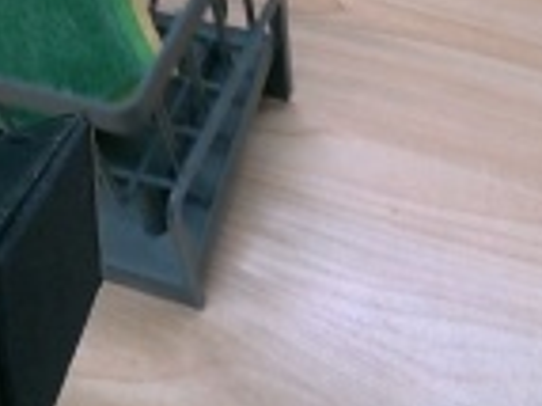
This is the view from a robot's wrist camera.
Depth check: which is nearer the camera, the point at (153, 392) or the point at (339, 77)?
point at (153, 392)
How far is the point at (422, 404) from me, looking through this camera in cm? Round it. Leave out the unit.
25
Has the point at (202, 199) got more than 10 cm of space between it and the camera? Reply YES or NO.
YES
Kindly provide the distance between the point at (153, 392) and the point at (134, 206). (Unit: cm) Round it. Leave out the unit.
6
